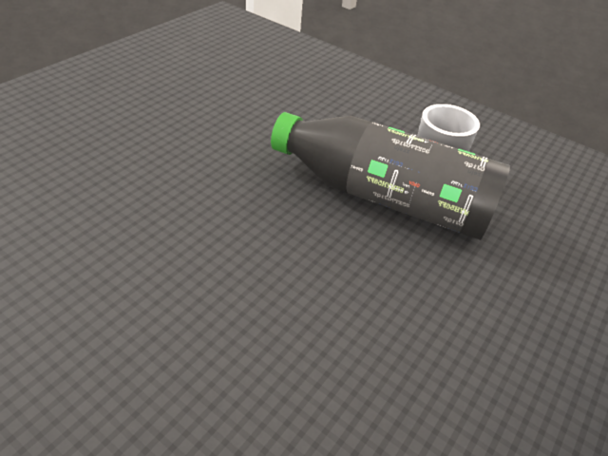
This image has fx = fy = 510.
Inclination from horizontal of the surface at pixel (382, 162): 50 deg
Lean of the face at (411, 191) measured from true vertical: 15 deg
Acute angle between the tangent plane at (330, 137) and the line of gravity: 47 deg
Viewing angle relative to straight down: 46 deg
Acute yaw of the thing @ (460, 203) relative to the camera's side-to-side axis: 25 deg
